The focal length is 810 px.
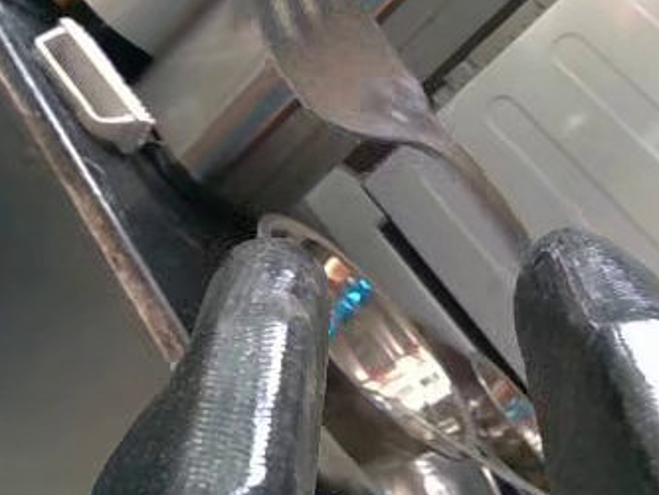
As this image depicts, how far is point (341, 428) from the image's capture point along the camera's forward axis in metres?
0.338

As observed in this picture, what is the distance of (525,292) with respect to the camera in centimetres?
9.8

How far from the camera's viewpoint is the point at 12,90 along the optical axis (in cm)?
40.2

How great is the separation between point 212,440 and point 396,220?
666 mm

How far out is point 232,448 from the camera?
2.44 inches

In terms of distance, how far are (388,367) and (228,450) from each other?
37.6cm

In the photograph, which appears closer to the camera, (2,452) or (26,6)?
(2,452)

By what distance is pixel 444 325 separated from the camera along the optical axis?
2.254 ft

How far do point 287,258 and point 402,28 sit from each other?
1.325ft

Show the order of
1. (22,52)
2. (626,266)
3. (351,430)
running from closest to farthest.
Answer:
1. (626,266)
2. (351,430)
3. (22,52)

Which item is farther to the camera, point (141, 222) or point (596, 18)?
point (596, 18)

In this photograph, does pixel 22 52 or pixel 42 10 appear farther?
pixel 42 10

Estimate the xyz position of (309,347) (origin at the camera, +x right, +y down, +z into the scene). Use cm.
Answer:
(-0.2, 1.0, 7.7)

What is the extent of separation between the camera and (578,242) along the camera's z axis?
0.297 ft

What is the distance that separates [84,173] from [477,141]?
0.412 meters

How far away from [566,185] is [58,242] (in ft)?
1.474

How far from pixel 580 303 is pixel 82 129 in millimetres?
372

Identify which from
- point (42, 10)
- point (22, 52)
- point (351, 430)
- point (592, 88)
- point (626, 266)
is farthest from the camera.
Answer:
point (592, 88)

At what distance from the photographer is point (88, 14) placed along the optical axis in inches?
19.43

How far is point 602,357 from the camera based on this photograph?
0.071 meters

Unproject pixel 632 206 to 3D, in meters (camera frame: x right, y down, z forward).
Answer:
(0.253, -0.035, 0.642)

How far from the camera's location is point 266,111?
46.1cm

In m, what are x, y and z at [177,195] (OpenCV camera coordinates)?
(-0.087, -0.030, 0.449)
